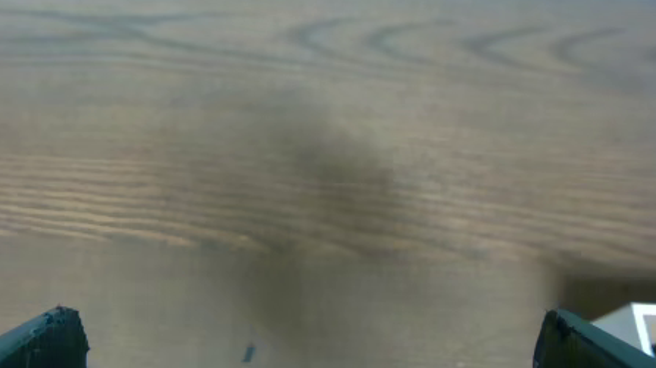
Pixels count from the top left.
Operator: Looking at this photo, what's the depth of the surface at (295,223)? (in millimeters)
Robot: 407 mm or so.
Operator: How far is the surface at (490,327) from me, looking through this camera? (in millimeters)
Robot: Roughly 374 mm.
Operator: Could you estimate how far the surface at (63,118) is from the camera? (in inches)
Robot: Its depth is about 17.6 in.
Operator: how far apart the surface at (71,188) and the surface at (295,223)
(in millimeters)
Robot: The distance is about 203 mm.
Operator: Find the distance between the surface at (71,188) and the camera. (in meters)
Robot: The surface at (71,188) sits about 0.411 m away.
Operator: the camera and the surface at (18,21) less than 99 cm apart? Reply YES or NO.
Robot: YES
